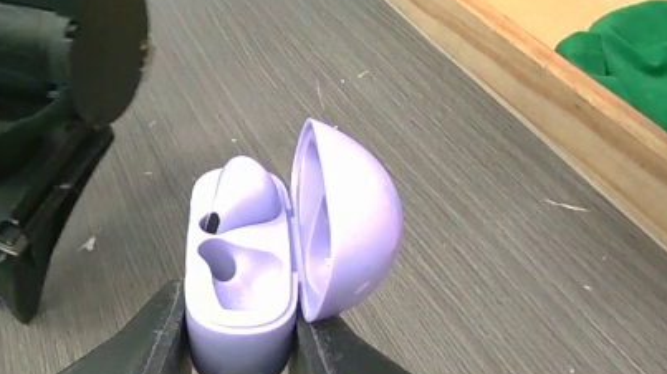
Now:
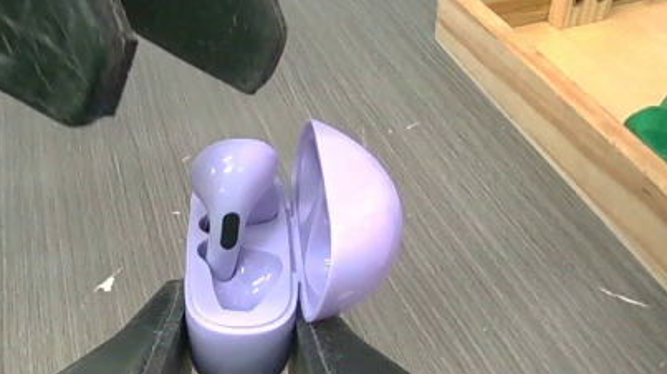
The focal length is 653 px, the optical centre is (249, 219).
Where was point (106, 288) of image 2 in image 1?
[89, 248]
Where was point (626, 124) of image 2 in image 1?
[556, 50]
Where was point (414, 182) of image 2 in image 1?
[369, 124]
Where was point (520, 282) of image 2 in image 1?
[473, 201]
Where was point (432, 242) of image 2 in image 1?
[390, 175]
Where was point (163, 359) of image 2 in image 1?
on the gripper
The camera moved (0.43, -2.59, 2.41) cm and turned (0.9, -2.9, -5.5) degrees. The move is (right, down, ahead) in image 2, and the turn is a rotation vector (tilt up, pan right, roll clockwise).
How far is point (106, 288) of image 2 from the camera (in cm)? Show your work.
In image 1: (89, 248)
Lens distortion: small
With the camera's turn undone = (89, 248) rotated by (-0.9, 2.9, 5.5) degrees = (121, 244)
Shift in y = 244 - 288 = -44 px
Pixels from centre = 244 - 219 = 25 px
Depth = (focal length · move down - pixels from centre · move ahead) / shift = (653 · (-2.59) - 25 · 2.41) / (-44) = (-1691.27 - 60.25) / (-44) = -1751.52 / (-44) = 39.8 cm
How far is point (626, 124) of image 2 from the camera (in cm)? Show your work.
In image 1: (556, 50)
Lens distortion: small
With the camera's turn undone = (556, 50) rotated by (-0.9, 2.9, 5.5) degrees = (611, 89)
Shift in y = 89 - 124 = -35 px
Pixels from centre = 89 - 219 = -130 px
Depth = (focal length · move down - pixels from centre · move ahead) / shift = (653 · (-2.59) - (-130) · 2.41) / (-35) = (-1691.27 - (-313.3)) / (-35) = -1377.97 / (-35) = 39.4 cm
